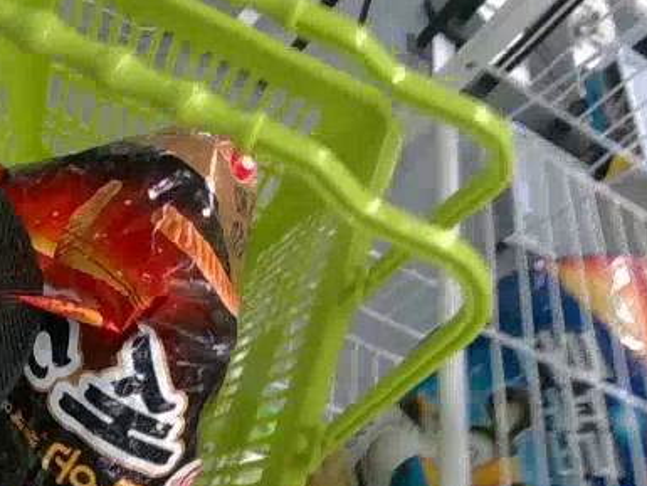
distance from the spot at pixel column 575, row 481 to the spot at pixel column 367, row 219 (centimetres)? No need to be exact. Just about 31 centimetres.
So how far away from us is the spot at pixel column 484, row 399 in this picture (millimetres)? About 459 millimetres.
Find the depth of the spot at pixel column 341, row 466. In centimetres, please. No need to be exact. The camera is 51 centimetres from the spot at pixel column 341, row 466.
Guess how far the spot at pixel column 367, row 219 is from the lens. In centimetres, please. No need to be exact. Somewhere near 17 centimetres.
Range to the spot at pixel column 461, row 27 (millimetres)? About 2679 millimetres from the camera.
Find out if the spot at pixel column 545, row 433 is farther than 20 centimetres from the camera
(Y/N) Y
